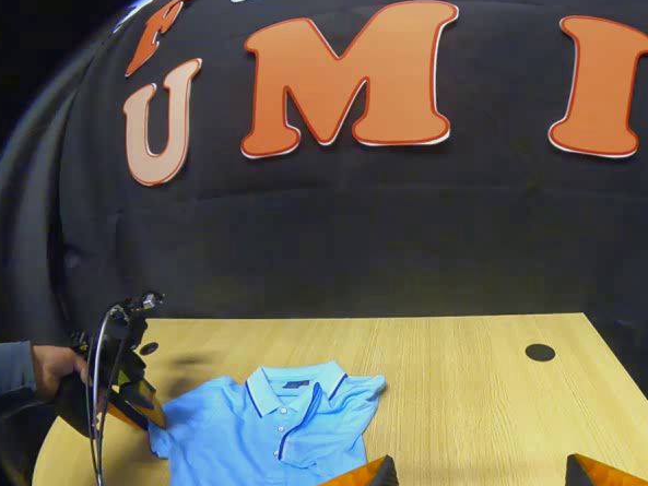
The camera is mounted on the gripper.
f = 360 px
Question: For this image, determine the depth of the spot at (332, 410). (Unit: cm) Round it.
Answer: 44 cm

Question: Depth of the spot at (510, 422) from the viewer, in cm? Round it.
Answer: 35 cm

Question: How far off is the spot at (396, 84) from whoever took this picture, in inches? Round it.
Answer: 20 in

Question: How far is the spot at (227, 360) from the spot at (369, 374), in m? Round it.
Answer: 0.30 m

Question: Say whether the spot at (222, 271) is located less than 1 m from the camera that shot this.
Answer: yep

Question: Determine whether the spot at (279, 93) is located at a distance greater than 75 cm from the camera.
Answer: nope

